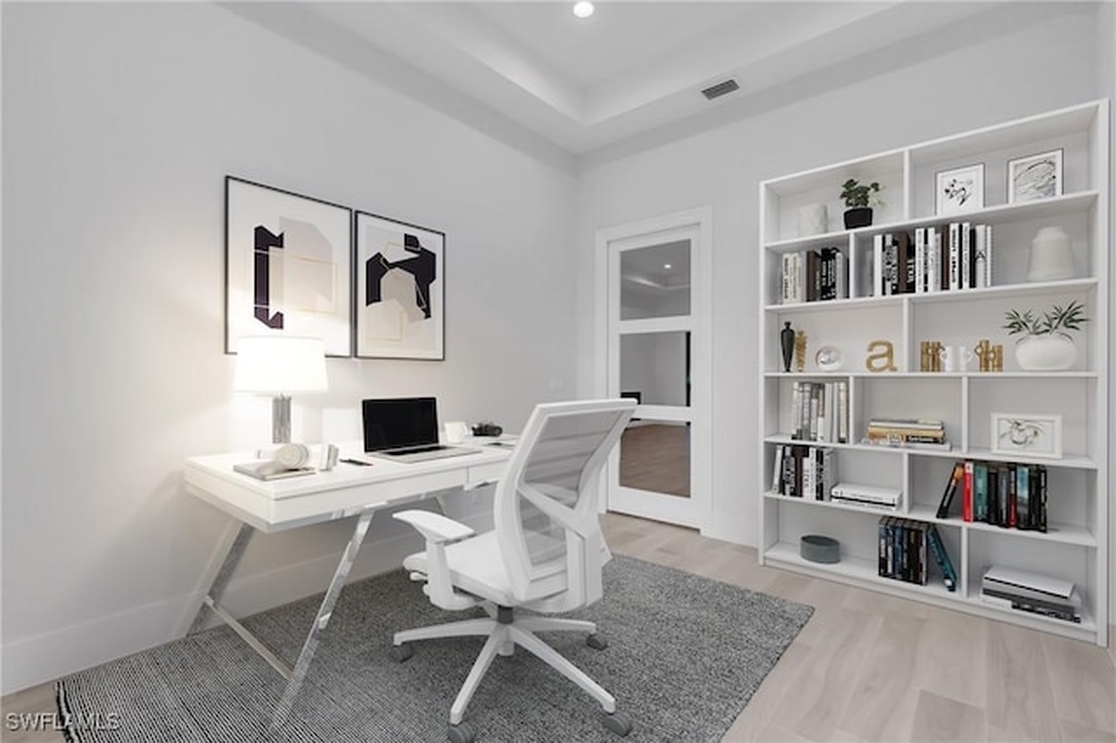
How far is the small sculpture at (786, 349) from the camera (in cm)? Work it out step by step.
Endpoints: (787, 320), (787, 372)
Real size ≈ 31.0 cm
Size in pixels = 372 − 320 = 52 px
Focal length ≈ 520 px
Depth = focal length × real size / size in pixels = 520 × 31.0 / 52 = 310.0 cm
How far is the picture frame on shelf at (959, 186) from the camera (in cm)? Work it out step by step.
Endpoints: (959, 167), (959, 213)
Real size ≈ 22.4 cm
Size in pixels = 213 − 167 = 46 px
Depth = focal length × real size / size in pixels = 520 × 22.4 / 46 = 253.2 cm
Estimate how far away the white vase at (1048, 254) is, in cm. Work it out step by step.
Endpoints: (1051, 226), (1051, 281)
Real size ≈ 24.5 cm
Size in pixels = 281 − 226 = 55 px
Depth = focal length × real size / size in pixels = 520 × 24.5 / 55 = 231.6 cm
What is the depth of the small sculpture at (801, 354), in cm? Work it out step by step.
Endpoints: (801, 330), (799, 373)
Real size ≈ 25.7 cm
Size in pixels = √((801 − 799)² + (373 − 330)²) = 43 px
Depth = focal length × real size / size in pixels = 520 × 25.7 / 43 = 310.8 cm
